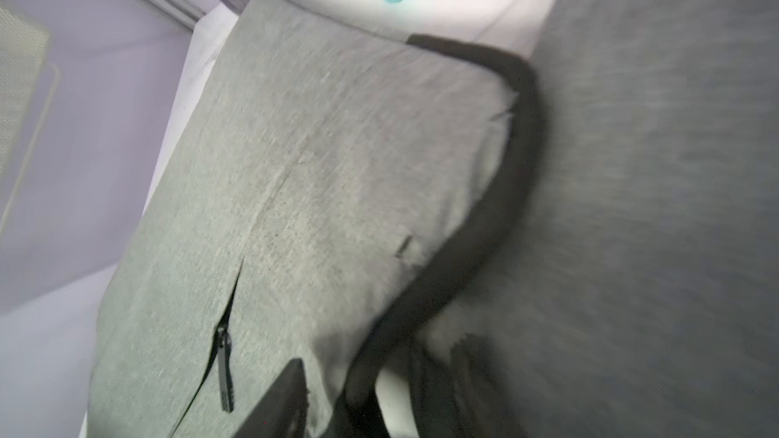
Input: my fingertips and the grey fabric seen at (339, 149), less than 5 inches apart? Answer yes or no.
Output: Yes
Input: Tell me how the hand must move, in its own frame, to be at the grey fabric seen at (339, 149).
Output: Left: 0.7 inches; up: 2.1 inches; forward: 2.4 inches
